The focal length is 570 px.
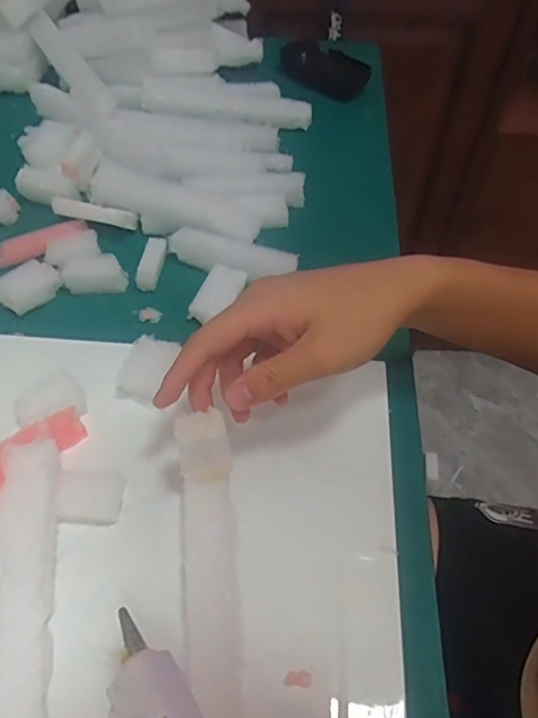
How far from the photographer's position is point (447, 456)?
1.229 m

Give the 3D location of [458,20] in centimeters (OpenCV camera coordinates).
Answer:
(26.4, -47.1, 79.5)

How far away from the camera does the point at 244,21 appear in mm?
716

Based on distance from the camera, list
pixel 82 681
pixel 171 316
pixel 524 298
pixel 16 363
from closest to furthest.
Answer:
pixel 82 681 < pixel 524 298 < pixel 16 363 < pixel 171 316

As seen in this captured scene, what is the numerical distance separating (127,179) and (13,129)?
185 millimetres

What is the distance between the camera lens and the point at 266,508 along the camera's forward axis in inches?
14.06

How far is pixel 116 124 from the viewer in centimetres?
54.3

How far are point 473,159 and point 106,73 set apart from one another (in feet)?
2.304

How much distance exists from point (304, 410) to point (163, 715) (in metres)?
0.223

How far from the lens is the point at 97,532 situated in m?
0.347

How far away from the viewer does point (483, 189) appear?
110.1 cm

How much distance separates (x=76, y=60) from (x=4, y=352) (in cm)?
33.8

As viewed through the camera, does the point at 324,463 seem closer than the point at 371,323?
No

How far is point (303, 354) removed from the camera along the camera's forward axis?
1.007 feet

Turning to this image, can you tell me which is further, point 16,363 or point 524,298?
point 16,363

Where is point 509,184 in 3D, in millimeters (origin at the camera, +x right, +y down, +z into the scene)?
(450, -326, 1057)

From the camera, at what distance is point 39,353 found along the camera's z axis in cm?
41.7

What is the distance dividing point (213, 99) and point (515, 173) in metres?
0.657

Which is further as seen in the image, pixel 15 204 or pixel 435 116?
pixel 435 116

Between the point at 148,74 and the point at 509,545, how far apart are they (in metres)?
0.570

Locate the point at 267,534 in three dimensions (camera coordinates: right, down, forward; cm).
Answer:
(-0.1, 10.8, 34.7)

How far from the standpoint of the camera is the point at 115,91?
1.908ft

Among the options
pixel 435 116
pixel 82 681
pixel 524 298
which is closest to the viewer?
pixel 82 681
